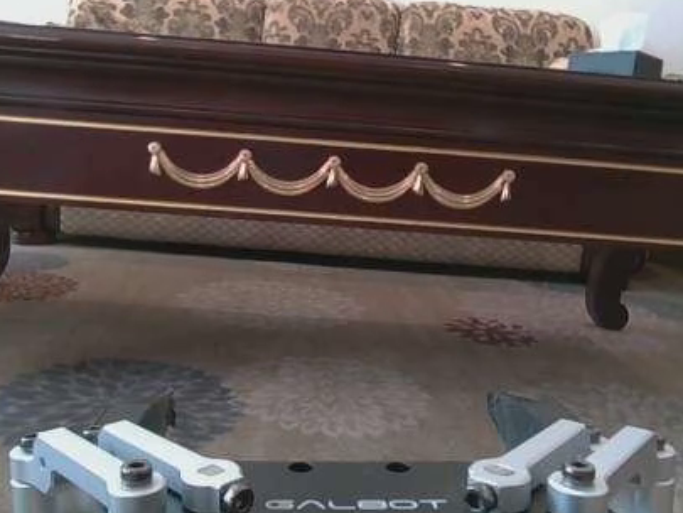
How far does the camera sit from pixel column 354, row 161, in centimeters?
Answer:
Around 81.2 centimeters
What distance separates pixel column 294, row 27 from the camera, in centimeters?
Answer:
Around 250.4 centimeters
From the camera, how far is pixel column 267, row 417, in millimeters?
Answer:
Around 960 millimeters
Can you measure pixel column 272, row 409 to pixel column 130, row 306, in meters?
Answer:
Around 0.591 meters
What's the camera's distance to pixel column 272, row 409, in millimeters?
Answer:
Around 988 millimeters
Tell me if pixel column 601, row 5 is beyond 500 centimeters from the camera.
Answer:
No
